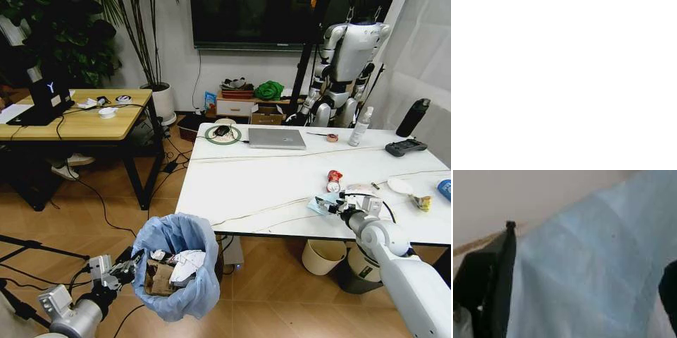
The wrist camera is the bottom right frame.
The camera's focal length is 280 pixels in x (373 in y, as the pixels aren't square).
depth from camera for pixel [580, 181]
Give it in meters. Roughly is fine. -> approx. 0.18 m
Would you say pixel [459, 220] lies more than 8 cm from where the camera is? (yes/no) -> yes
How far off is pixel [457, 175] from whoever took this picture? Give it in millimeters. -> approx. 190 mm
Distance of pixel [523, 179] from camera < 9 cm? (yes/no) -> no
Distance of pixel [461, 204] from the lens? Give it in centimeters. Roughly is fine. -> approx. 18 cm
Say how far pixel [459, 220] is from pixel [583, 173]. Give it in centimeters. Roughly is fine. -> approx. 8 cm
